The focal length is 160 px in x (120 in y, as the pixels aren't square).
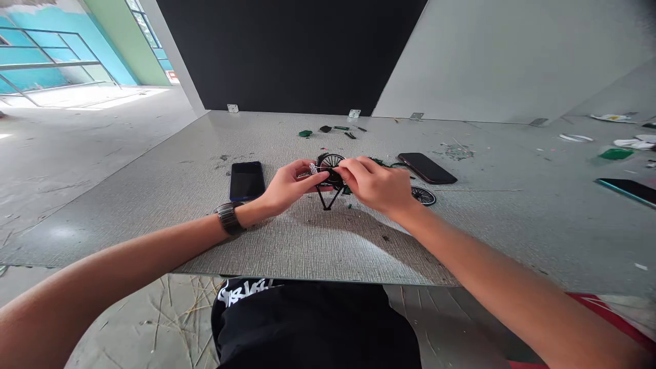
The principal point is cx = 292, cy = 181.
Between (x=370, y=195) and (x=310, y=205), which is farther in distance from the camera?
(x=310, y=205)

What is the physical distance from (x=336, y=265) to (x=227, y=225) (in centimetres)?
17.4

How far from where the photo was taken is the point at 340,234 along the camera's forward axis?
27.1 cm

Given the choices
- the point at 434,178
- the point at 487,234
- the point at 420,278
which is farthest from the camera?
the point at 434,178

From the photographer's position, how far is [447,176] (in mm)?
403

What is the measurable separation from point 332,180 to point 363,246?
15.1 centimetres

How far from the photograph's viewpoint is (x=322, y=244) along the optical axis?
25.6cm

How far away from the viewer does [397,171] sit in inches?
8.89

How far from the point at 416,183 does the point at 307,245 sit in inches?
13.04

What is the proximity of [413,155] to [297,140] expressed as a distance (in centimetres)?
35.1

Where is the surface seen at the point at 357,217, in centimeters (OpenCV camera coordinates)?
(12.2, 9.0, 29.9)

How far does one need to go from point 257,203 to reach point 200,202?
0.528ft

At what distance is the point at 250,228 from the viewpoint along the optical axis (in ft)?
0.914

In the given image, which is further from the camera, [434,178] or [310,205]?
[434,178]

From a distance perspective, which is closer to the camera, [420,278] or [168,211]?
[420,278]

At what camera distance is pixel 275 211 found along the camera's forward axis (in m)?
0.235

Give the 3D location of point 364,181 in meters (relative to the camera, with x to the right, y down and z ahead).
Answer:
(0.101, -0.001, 0.223)

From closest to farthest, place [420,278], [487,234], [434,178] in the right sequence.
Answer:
[420,278], [487,234], [434,178]

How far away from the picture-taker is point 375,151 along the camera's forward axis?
1.628ft

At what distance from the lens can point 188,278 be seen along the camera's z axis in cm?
82.5

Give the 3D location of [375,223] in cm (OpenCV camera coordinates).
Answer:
(15.2, 10.2, 29.1)

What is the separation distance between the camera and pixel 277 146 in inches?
19.67

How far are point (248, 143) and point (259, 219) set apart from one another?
37.6cm
